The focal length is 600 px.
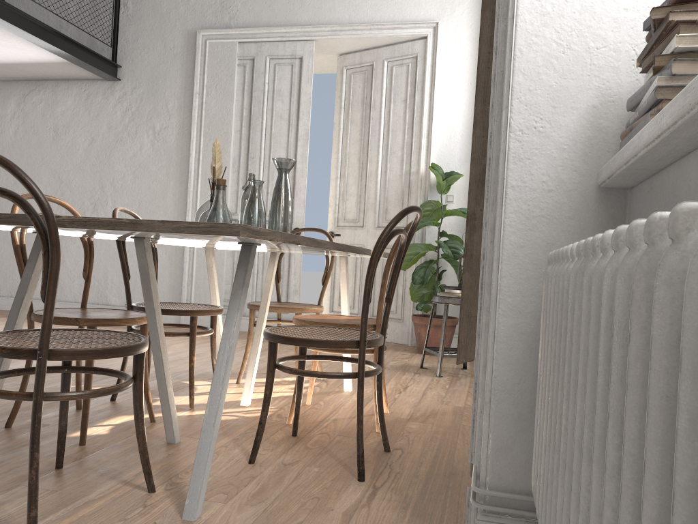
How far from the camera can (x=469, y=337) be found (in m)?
2.03

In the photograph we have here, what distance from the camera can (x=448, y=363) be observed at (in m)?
4.59

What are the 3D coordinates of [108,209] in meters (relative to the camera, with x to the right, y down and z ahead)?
(-2.48, -0.60, 6.23)

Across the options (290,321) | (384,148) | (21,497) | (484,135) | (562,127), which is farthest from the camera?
(384,148)

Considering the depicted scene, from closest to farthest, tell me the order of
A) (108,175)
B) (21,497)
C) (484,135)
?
(21,497) < (484,135) < (108,175)

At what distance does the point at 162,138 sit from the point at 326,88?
133ft

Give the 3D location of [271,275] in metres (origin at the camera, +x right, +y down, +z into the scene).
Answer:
(-0.40, 0.05, 3.11)

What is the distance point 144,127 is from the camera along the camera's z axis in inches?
242

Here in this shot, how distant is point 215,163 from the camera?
2570 millimetres

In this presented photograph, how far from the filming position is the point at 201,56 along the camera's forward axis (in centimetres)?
600

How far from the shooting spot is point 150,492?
5.80 ft

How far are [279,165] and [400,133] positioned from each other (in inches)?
124

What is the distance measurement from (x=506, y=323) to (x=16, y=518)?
1.34 m

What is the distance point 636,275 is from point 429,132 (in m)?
5.17

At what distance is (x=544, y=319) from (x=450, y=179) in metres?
3.84

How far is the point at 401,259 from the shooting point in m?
2.27

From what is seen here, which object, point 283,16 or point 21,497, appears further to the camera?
point 283,16

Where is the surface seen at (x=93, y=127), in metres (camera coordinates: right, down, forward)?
(-2.66, -1.45, 6.29)

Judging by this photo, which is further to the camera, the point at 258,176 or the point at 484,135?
the point at 258,176

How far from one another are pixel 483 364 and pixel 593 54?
0.77 meters

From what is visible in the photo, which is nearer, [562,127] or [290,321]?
[562,127]

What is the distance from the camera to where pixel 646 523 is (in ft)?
1.27

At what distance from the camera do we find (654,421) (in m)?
0.38
